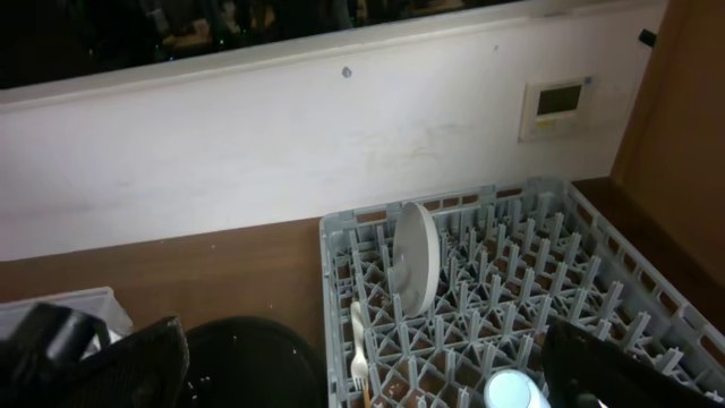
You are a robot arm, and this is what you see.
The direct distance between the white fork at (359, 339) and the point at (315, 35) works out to 541 mm.
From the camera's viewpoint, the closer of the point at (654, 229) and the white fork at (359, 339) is the white fork at (359, 339).
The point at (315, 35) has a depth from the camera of 674 mm.
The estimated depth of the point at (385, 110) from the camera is 740 mm.
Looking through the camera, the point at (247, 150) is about 776 mm away.
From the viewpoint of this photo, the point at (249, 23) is 658 mm away.
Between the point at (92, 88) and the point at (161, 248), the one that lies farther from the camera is the point at (161, 248).
